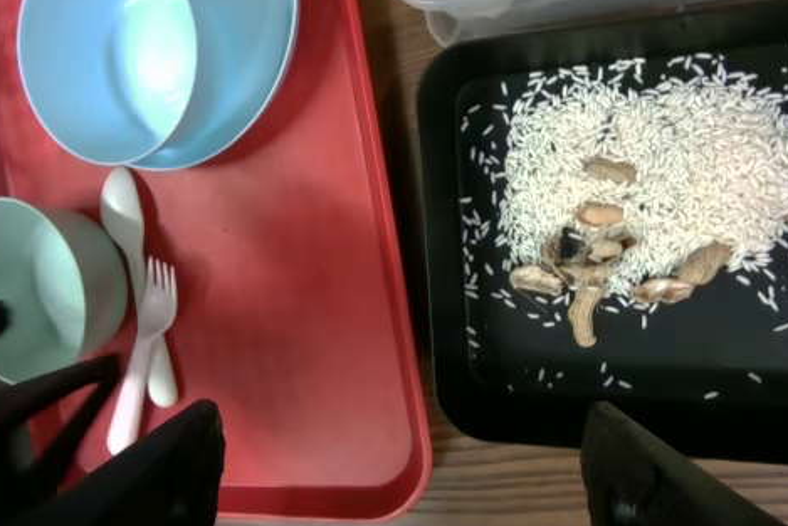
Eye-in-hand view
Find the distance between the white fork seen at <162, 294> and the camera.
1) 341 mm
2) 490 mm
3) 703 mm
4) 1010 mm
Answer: 1
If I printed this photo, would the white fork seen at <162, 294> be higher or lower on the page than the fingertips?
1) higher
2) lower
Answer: 1
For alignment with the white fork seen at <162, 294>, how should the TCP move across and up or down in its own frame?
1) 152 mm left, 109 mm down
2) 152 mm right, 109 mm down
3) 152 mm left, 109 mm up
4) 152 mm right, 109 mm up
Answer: 1
